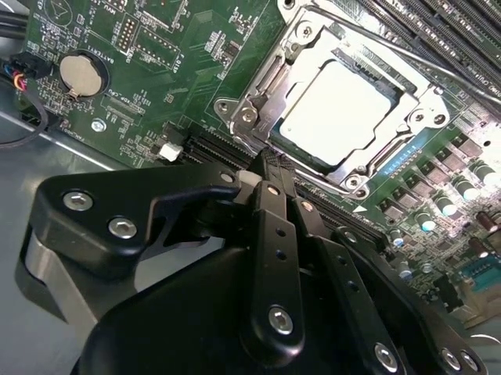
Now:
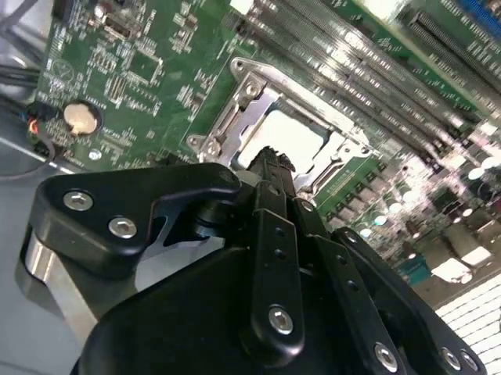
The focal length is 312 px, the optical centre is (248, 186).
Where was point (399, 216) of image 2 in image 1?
[470, 204]
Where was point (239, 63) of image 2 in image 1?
[287, 1]
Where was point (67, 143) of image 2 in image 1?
[64, 110]
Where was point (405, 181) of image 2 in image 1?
[485, 160]
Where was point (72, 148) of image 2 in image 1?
[70, 117]
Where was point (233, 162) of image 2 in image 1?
[273, 133]
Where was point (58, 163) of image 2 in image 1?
[52, 135]
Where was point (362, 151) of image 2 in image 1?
[437, 121]
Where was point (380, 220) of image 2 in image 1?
[449, 210]
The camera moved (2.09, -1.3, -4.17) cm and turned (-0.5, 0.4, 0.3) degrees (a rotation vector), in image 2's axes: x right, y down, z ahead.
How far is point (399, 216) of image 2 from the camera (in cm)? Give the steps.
Match in image 1: (470, 204)
Lens distortion: small
Without the rotation = (470, 204) rotated by (0.5, -0.4, -0.3) degrees = (467, 200)
Disparity in x = 467 - 399 = 68 px
Pixels from centre = 467 - 248 = 219 px
Depth = (focal length * move right - pixels from centre * move ahead) / disparity = (312 * 2.09 - 219 * (-4.17)) / 68 = (652.08 - (-913.23)) / 68 = 1565.31 / 68 = 23.0 cm
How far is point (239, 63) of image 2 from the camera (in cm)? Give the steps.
Match in image 1: (287, 1)
Lens distortion: small
Without the rotation = (287, 1) rotated by (0.5, -0.4, -0.3) degrees = (284, -3)
Disparity in y = -3 - 63 = -66 px
Pixels from centre = -3 - 186 = -189 px
Depth = (focal length * move down - pixels from centre * move ahead) / disparity = (312 * (-1.3) - (-189) * (-4.17)) / (-66) = (-405.6 - 788.13) / (-66) = -1193.73 / (-66) = 18.1 cm
